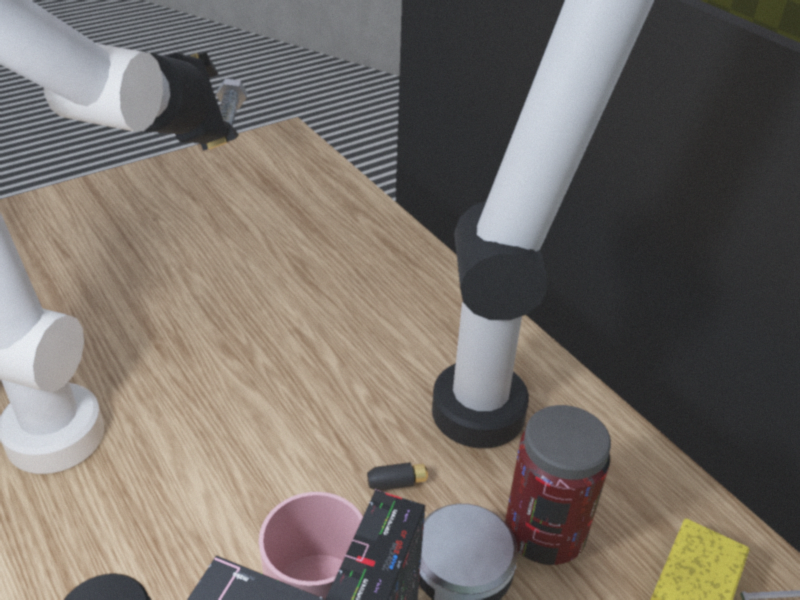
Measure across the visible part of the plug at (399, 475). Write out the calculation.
Physical size ~ 5.4 cm
Edge pixels: (368, 480), (427, 472)
Size in the image = sqrt((427 - 368)**2 + (480 - 472)**2) = 60 px
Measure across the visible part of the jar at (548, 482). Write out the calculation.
Physical size ~ 6.9 cm
Edge pixels: (513, 476), (600, 493)
Size in the image = sqrt((600 - 513)**2 + (493 - 476)**2) = 89 px
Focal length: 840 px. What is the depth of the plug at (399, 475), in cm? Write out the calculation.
Distance from the camera = focal length * physical size / size in the image = 840 * 5.4 / 60 = 75.6 cm
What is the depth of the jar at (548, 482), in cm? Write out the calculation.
Distance from the camera = focal length * physical size / size in the image = 840 * 6.9 / 89 = 65.1 cm
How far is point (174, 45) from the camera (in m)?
3.446
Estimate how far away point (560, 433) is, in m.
0.652
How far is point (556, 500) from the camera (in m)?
0.649
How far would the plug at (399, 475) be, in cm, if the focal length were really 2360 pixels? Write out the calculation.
Distance from the camera = focal length * physical size / size in the image = 2360 * 5.4 / 60 = 212.4 cm
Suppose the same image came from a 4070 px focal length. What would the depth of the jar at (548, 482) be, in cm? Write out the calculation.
Distance from the camera = focal length * physical size / size in the image = 4070 * 6.9 / 89 = 315.5 cm
